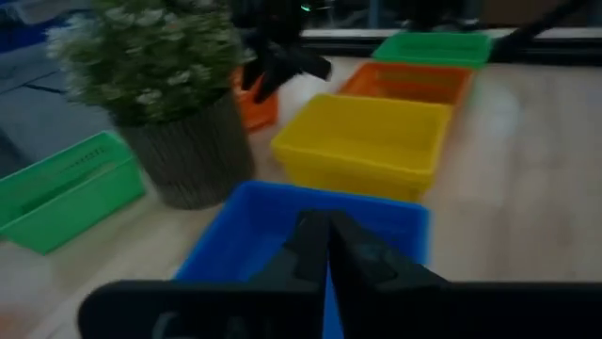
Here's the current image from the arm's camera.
Say whether the point at (52, 257) is located less than 10 centimeters from the camera that shot this.

No

Which one is farther, camera-wise: the point at (198, 188) or the point at (169, 131)? Use a full sentence.

Depth comparison of the point at (198, 188) and the point at (169, 131): the farther is the point at (198, 188).

distance from camera to the point at (334, 121) (centimeters)? Use a full sentence.

The distance from the camera to the point at (334, 121) is 38.1 centimeters.

How much more remote from the camera is the point at (121, 181) than the point at (112, 68) (centimeters)? Use a full sentence.

Subtracting the depth of the point at (112, 68) from that of the point at (121, 181) gives 11.9 centimeters.

Give me the depth of the point at (119, 51). I need it in centimeters. Use a full sentence.

The camera is separated from the point at (119, 51) by 24.8 centimeters.

What is the true 3D distance from the point at (169, 131) to the point at (119, 51) (centimeters)? Use a full sentence.

Between the point at (169, 131) and the point at (119, 51), the distance is 7.6 centimeters.

